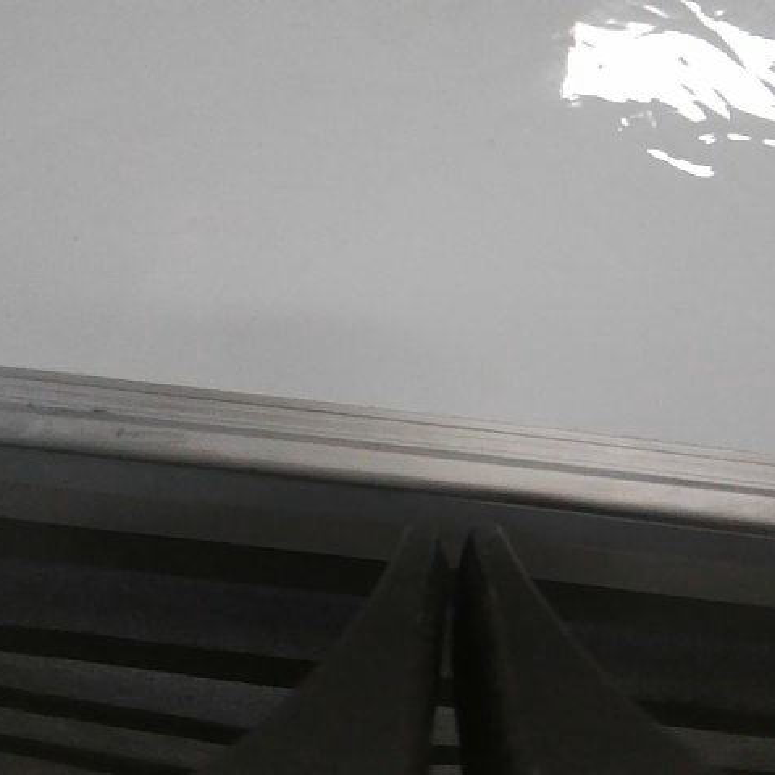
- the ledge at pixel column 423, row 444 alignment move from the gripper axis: 0.7 centimetres left, 2.4 centimetres down
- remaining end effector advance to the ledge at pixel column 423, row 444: 9.2 centimetres
